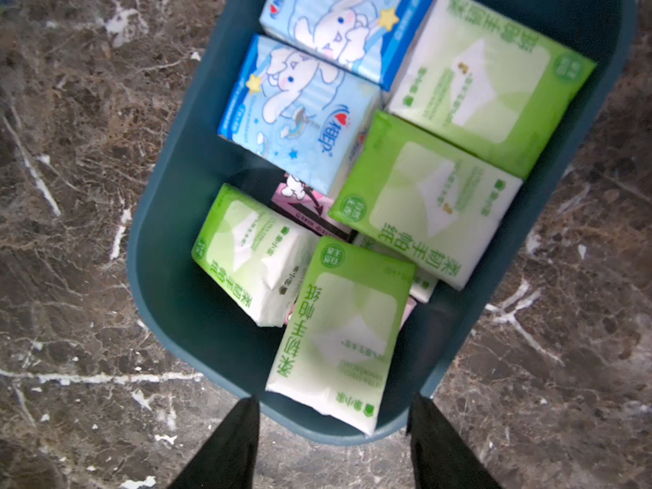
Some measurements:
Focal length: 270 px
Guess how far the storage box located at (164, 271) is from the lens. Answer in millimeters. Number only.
151
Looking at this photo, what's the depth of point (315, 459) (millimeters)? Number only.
201
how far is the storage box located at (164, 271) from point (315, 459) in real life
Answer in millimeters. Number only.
165
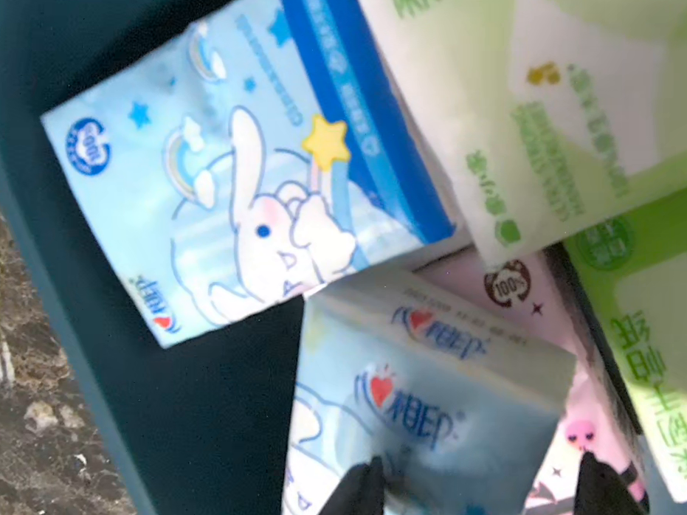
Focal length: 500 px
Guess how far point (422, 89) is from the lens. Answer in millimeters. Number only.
78
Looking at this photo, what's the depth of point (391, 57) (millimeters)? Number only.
79
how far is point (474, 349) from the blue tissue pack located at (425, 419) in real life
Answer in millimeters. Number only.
15
